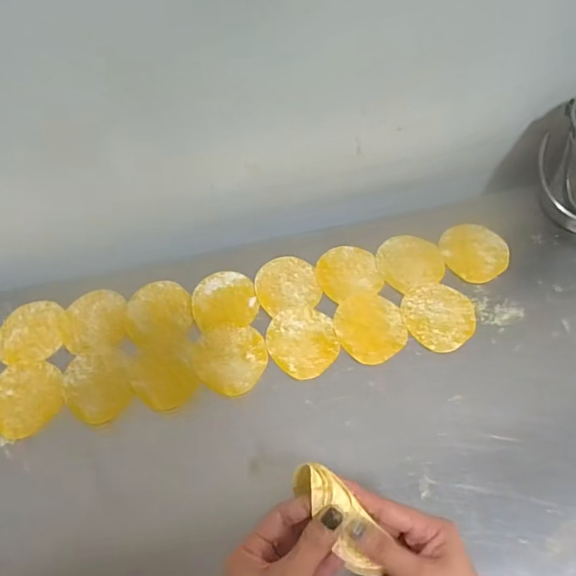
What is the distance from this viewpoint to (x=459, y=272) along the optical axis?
1.972 feet

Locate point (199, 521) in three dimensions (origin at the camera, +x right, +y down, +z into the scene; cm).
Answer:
(-8.4, 22.1, 47.9)

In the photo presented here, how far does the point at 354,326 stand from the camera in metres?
0.575

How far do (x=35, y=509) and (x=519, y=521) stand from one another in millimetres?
455

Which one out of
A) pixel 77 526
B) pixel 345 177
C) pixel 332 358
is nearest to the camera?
pixel 77 526

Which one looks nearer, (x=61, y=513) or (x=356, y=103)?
(x=61, y=513)

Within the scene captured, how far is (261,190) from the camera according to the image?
61.7 cm

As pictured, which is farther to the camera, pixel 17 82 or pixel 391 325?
pixel 17 82

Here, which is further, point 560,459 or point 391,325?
point 391,325

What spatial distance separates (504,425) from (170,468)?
33.8cm

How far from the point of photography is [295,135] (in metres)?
0.596

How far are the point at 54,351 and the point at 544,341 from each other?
21.41 inches

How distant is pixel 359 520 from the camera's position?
332mm

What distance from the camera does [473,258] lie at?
23.98 inches

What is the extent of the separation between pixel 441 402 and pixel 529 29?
53.2 centimetres

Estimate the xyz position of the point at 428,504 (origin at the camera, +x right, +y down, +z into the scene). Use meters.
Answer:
(0.132, 0.203, 0.474)

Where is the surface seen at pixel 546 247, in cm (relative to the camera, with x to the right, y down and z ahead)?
(31.8, -4.9, 62.1)

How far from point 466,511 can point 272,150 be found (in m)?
0.434

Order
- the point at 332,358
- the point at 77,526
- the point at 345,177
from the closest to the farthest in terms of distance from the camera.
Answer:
1. the point at 77,526
2. the point at 332,358
3. the point at 345,177

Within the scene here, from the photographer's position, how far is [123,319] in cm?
58.8

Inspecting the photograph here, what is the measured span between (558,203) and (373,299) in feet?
0.828

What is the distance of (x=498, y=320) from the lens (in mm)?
569

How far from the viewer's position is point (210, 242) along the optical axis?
0.639m
